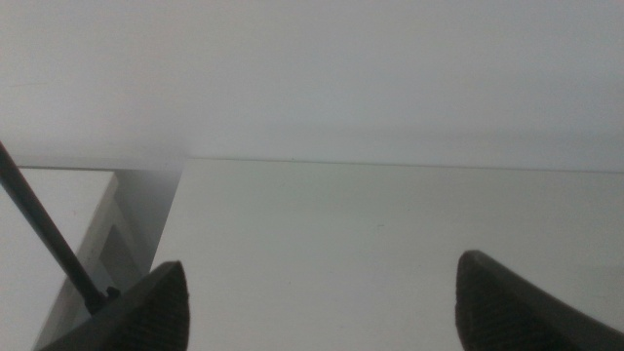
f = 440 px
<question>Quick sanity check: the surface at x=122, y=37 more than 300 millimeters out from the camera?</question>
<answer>Yes.</answer>
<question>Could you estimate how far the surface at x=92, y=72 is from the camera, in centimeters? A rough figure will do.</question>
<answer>Approximately 59 centimeters.</answer>
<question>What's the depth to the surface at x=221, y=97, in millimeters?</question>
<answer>Approximately 613 millimeters.</answer>
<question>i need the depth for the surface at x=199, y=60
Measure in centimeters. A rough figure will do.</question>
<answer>Approximately 57 centimeters.</answer>
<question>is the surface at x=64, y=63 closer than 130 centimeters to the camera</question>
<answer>Yes.</answer>
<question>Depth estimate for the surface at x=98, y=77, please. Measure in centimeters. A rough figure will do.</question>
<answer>Approximately 60 centimeters.</answer>
